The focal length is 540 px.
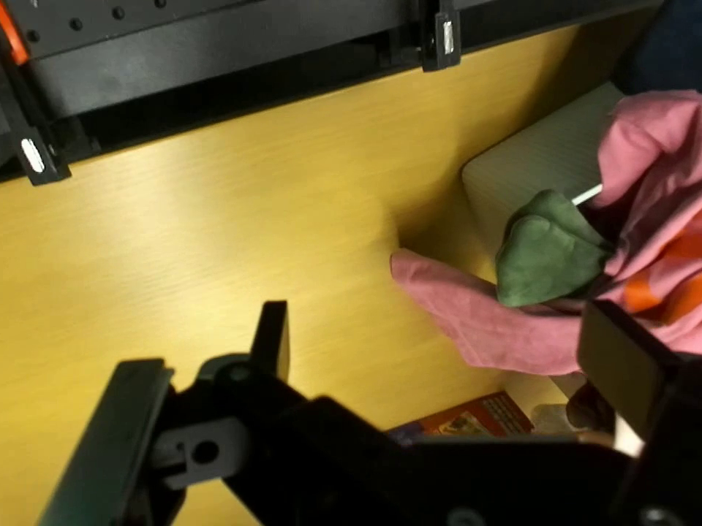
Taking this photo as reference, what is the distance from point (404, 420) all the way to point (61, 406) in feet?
1.21

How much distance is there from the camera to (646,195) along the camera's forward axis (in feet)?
1.23

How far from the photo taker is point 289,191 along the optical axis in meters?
0.49

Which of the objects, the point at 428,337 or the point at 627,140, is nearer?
the point at 627,140

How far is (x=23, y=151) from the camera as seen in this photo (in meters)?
0.32

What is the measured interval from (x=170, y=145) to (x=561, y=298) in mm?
334

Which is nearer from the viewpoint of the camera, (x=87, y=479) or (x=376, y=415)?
(x=87, y=479)

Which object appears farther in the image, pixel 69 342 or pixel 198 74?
pixel 69 342

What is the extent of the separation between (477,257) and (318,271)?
0.17 meters

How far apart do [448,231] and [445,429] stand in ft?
0.80

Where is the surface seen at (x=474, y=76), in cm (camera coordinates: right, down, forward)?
(11.4, -17.3, 49.7)

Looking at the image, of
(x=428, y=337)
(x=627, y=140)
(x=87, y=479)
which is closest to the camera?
(x=87, y=479)

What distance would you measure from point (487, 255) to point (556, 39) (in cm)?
21.4

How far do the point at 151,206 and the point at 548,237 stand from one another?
1.072 ft

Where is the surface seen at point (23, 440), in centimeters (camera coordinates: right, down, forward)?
(-32.6, 17.7, 52.8)

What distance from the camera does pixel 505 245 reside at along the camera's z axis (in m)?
0.38

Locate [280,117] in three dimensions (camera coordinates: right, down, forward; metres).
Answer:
(-0.062, -0.127, 0.468)

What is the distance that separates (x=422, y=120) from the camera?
49.9 cm

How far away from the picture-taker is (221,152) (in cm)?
46.4

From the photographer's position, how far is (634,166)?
0.38 meters

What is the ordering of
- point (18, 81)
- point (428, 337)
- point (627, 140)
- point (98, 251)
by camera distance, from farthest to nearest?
point (428, 337) → point (98, 251) → point (627, 140) → point (18, 81)

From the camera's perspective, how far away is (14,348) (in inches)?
19.25

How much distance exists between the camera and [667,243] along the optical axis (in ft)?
1.19
